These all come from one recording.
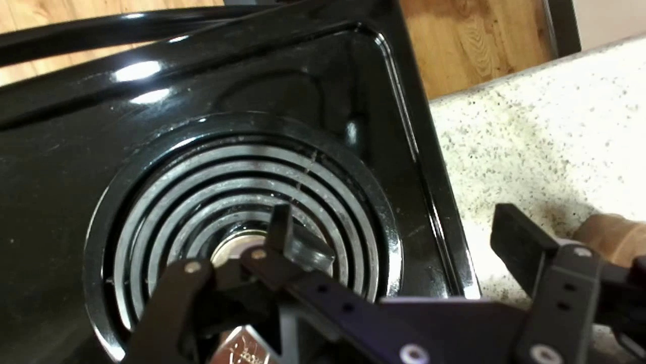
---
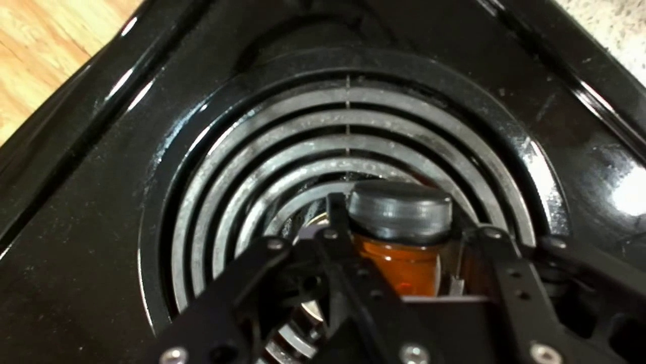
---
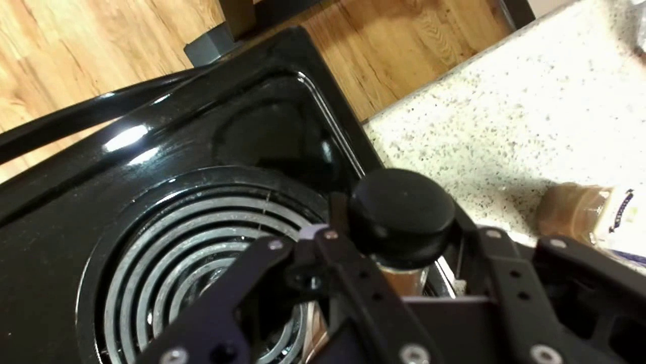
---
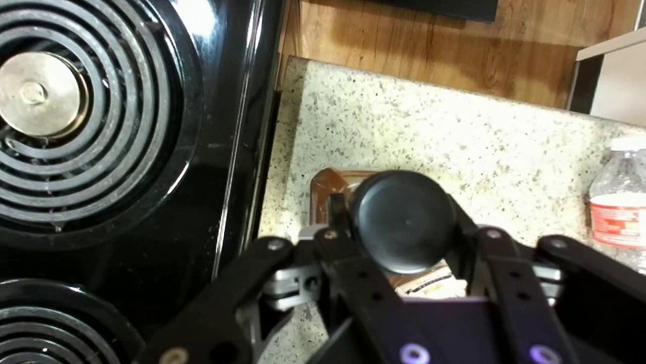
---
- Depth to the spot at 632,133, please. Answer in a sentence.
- The depth of the spot at 632,133 is 0.367 meters.
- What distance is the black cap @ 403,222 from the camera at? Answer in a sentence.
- The black cap @ 403,222 is at a depth of 0.143 meters.
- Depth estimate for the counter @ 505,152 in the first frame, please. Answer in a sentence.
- The counter @ 505,152 in the first frame lies at roughly 0.352 meters from the camera.
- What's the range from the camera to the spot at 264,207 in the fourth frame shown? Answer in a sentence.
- The range from the camera to the spot at 264,207 in the fourth frame shown is 0.350 meters.
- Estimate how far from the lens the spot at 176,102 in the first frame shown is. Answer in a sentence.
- The range from the camera to the spot at 176,102 in the first frame shown is 0.264 meters.
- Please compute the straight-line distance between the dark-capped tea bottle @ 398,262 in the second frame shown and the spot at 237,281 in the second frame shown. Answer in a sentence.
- The estimated distance from the spot at 237,281 in the second frame shown to the dark-capped tea bottle @ 398,262 in the second frame shown is 0.066 meters.
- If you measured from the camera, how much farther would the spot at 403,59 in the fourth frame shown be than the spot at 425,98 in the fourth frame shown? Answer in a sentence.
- The camera's distance to the spot at 403,59 in the fourth frame shown is greater than its distance to the spot at 425,98 in the fourth frame shown by 0.821 meters.
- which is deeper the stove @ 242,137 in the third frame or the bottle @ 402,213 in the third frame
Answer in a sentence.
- Of the pair the stove @ 242,137 in the third frame and the bottle @ 402,213 in the third frame, the one farther out is the stove.
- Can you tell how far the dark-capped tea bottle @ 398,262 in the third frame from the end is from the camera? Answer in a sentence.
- Looking through the camera, the dark-capped tea bottle @ 398,262 in the third frame from the end is about 0.141 meters away.
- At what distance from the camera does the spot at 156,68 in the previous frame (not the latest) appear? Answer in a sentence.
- Measured from the camera, the spot at 156,68 in the previous frame (not the latest) is 1.093 meters away.
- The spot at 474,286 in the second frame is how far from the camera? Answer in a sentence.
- The spot at 474,286 in the second frame lies at roughly 0.127 meters from the camera.
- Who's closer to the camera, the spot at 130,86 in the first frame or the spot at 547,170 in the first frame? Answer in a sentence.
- Of the spot at 130,86 in the first frame and the spot at 547,170 in the first frame, the lower depth value goes to the spot at 130,86 in the first frame.
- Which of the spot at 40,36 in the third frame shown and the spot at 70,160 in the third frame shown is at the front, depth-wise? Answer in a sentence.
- Of the two, the spot at 40,36 in the third frame shown and the spot at 70,160 in the third frame shown, the one nearest the camera is the spot at 70,160 in the third frame shown.
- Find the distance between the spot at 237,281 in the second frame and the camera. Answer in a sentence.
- In camera coordinates, the spot at 237,281 in the second frame has a depth of 0.101 meters.
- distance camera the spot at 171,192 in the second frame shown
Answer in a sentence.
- The camera depth at the spot at 171,192 in the second frame shown is 0.205 meters.
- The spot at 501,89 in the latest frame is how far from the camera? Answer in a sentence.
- The spot at 501,89 in the latest frame appears at a camera distance of 1.199 meters.
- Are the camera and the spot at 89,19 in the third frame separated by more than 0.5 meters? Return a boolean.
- true
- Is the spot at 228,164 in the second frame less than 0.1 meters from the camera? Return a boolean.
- false
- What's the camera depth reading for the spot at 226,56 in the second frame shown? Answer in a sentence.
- In camera coordinates, the spot at 226,56 in the second frame shown has a depth of 0.199 meters.
